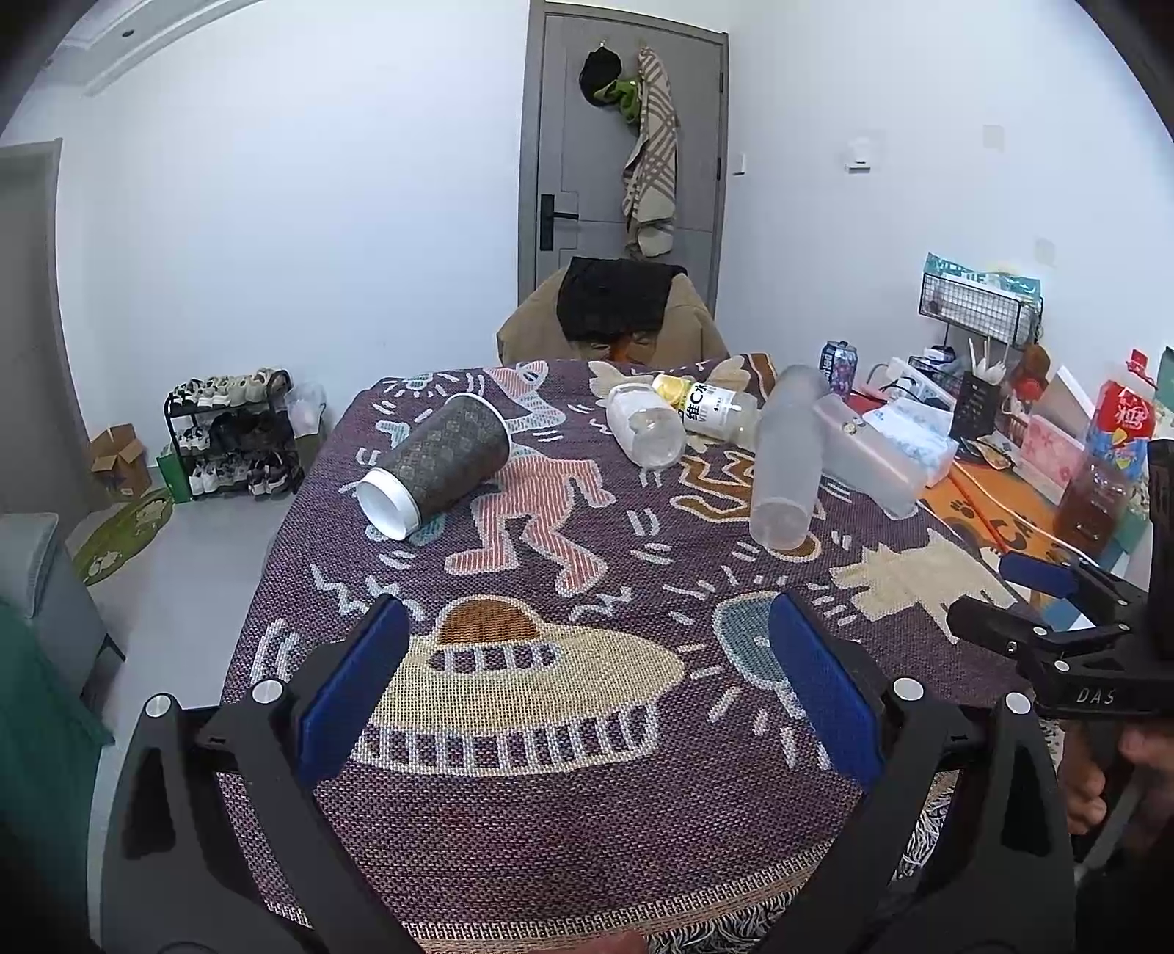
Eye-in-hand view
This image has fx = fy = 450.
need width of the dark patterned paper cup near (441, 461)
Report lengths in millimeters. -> 71 millimeters
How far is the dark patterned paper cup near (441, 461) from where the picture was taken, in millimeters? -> 361 millimeters
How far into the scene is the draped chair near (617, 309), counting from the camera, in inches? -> 43.0 inches
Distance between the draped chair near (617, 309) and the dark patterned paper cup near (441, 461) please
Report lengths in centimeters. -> 85.7 centimeters
